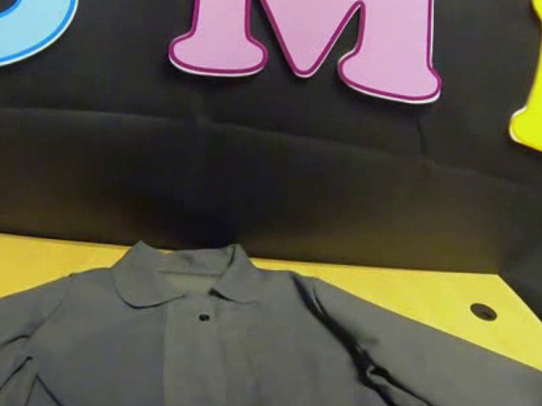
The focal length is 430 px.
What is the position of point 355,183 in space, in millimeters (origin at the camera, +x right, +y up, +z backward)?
(127, 33, -610)

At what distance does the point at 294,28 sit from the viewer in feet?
1.528

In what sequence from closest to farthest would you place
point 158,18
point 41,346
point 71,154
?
point 41,346 → point 158,18 → point 71,154

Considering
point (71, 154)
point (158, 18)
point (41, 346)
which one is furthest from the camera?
point (71, 154)

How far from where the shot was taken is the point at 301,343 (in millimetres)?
455

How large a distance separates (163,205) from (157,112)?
0.157 m

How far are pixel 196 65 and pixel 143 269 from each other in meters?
0.317

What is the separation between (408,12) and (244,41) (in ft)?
0.746

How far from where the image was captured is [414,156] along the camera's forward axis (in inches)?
23.89

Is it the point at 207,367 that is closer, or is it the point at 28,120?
the point at 207,367

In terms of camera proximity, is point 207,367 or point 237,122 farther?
point 237,122

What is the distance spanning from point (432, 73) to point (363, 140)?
152 millimetres

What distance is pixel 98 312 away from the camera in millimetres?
443

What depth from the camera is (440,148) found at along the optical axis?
60.8 centimetres

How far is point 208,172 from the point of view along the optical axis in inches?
22.40

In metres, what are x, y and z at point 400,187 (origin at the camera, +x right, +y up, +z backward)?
(0.203, 0.030, -0.628)

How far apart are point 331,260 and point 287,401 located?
348mm

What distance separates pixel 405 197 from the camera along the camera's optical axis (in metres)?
0.640

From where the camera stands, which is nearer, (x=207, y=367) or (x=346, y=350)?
(x=207, y=367)

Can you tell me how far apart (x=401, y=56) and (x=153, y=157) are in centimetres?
37.2

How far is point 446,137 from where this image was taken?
59.7 centimetres

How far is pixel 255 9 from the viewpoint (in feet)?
1.485

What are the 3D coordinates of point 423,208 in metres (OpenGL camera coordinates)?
(0.257, -0.004, -0.661)
